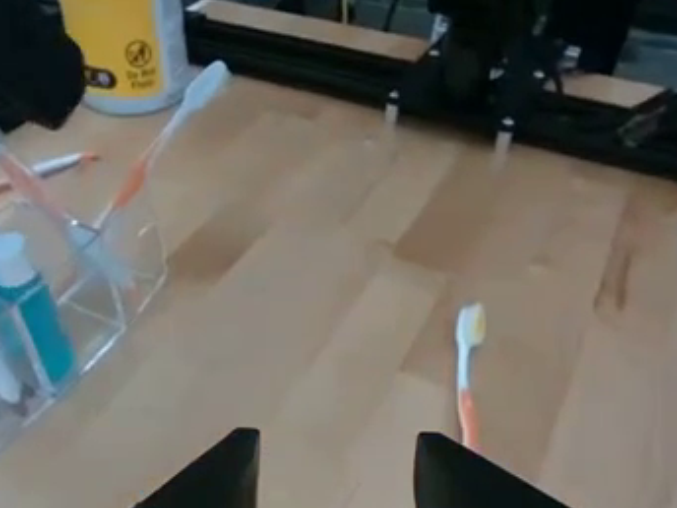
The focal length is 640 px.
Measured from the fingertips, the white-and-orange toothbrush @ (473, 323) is 327 mm away.
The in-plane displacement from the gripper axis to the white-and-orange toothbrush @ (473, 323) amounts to 117 mm right and 71 mm down.
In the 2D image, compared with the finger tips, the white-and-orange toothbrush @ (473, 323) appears higher.
